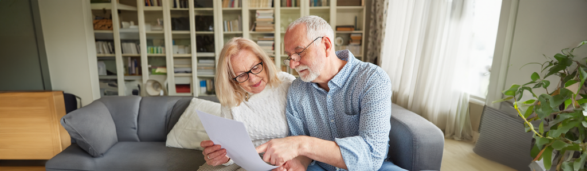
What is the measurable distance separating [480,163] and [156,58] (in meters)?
3.86

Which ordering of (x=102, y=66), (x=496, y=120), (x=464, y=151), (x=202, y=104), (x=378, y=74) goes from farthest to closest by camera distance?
(x=102, y=66)
(x=202, y=104)
(x=464, y=151)
(x=496, y=120)
(x=378, y=74)

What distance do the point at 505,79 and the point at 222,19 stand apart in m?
3.21

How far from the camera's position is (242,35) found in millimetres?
3598

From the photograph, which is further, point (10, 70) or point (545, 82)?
point (10, 70)

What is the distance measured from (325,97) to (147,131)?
5.02ft

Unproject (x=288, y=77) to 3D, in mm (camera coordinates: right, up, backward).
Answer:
(-25, 43, -1346)

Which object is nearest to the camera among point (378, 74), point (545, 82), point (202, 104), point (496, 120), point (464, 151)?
point (545, 82)

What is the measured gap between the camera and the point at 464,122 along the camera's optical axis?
1.71 m

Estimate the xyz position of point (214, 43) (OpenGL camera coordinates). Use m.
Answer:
(-1.12, 0.59, -3.66)

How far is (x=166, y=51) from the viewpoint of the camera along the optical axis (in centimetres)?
361

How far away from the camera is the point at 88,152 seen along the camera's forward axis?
5.51 feet

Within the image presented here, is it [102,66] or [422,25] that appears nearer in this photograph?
[422,25]

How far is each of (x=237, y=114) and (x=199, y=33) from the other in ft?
9.08

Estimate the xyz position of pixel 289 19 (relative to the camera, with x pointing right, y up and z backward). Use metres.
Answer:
(-0.05, 0.92, -3.62)

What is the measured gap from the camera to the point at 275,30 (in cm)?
355

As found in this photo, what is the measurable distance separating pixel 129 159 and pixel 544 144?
199 centimetres

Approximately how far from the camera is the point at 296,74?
12.1 ft

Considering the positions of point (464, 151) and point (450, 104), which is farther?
point (450, 104)

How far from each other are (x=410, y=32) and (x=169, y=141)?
7.04ft

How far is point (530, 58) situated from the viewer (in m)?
1.04

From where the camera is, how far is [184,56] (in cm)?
369

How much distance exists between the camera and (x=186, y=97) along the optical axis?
6.79 ft
